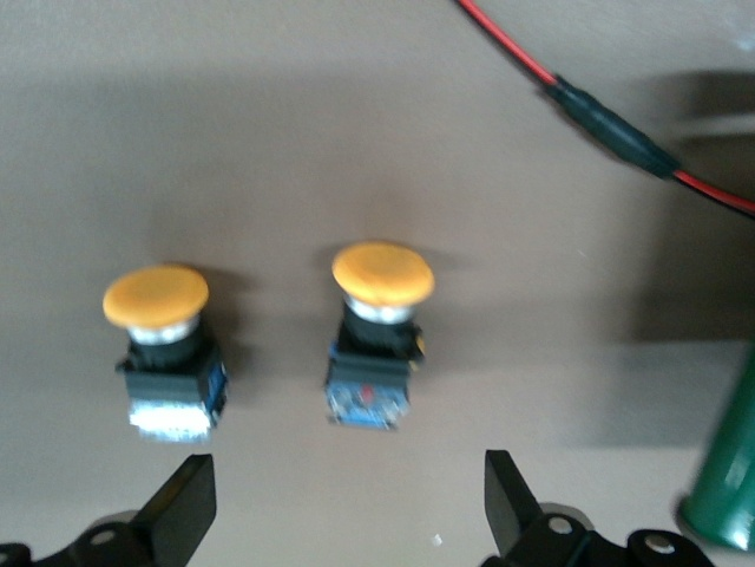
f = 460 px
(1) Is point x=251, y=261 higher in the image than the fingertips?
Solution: Yes
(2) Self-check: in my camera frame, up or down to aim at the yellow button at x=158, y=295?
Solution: Up
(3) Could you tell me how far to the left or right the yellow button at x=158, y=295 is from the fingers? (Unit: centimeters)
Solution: 7.8 cm left
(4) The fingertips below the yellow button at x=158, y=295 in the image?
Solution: Yes
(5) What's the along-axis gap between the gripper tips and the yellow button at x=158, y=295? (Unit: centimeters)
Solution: 2.2 cm
